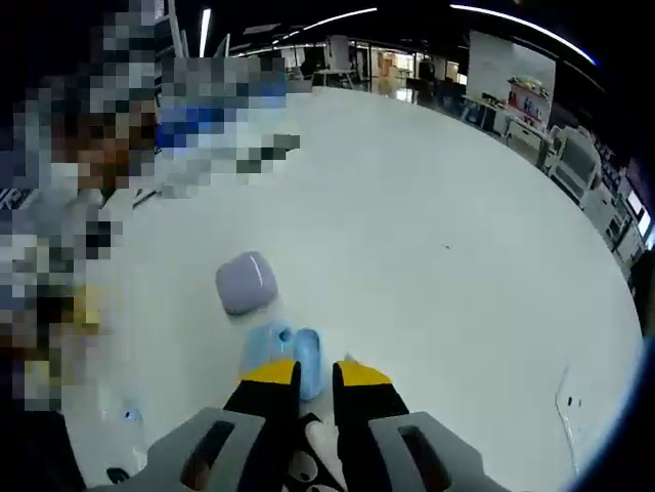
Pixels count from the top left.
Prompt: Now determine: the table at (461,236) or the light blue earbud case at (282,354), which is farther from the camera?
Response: the table

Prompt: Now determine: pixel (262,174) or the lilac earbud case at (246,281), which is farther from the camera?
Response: pixel (262,174)

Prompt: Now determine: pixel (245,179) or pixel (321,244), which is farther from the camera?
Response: pixel (245,179)

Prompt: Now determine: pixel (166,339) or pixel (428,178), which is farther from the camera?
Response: pixel (428,178)

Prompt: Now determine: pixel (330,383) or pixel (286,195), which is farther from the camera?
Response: pixel (286,195)

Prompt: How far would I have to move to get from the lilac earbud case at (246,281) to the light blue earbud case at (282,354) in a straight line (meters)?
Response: approx. 0.066 m

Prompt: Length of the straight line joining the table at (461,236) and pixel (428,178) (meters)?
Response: approx. 0.116 m

